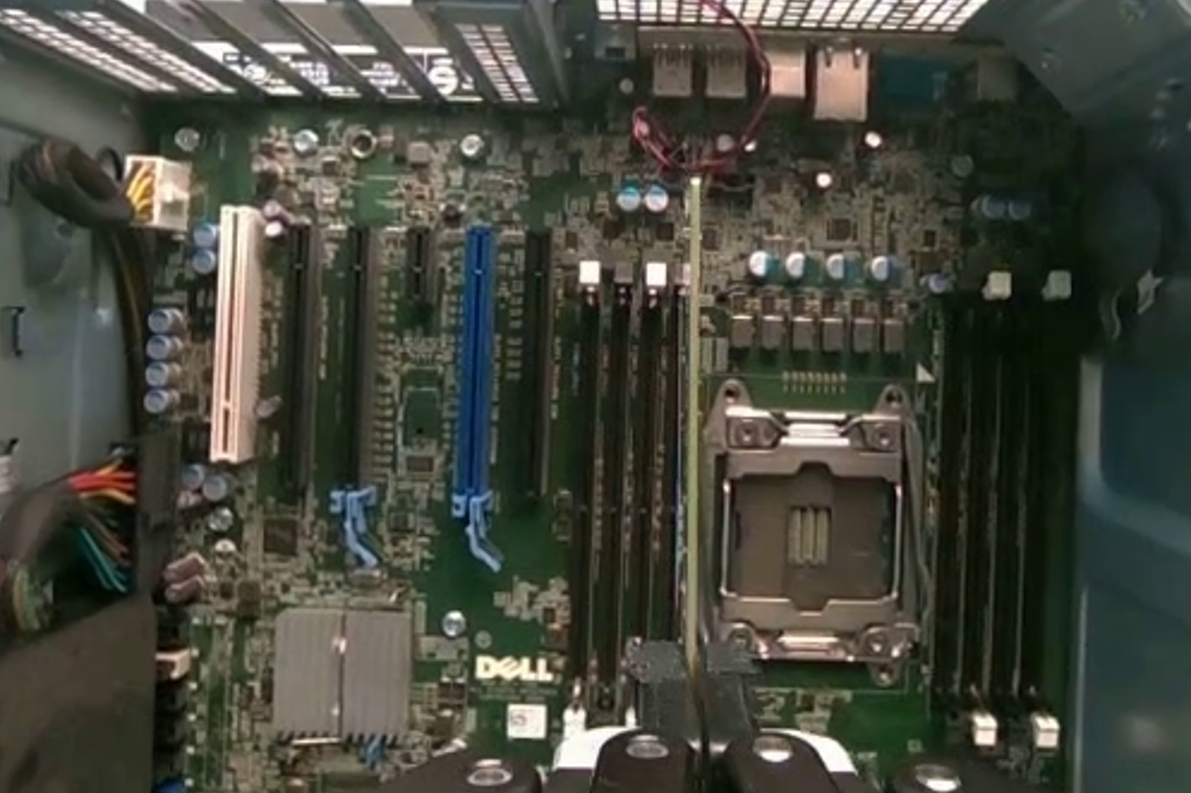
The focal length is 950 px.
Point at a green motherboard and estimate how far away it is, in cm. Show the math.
Position in the image: (442, 561)
Edges: (187, 473), (956, 468)
Size in pixels = √((956 - 187)² + (473 - 468)²) = 769 px
Real size ≈ 26.5 cm
Depth = focal length × real size / size in pixels = 950 × 26.5 / 769 = 32.7 cm
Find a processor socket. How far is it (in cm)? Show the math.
Position in the image: (808, 482)
Edges: (803, 412), (815, 661)
Size in pixels = √((815 - 803)² + (661 - 412)²) = 249 px
Real size ≈ 8.5 cm
Depth = focal length × real size / size in pixels = 950 × 8.5 / 249 = 32.4 cm
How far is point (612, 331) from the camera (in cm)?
32.8
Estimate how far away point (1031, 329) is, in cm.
32.7
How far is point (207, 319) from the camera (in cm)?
32.9
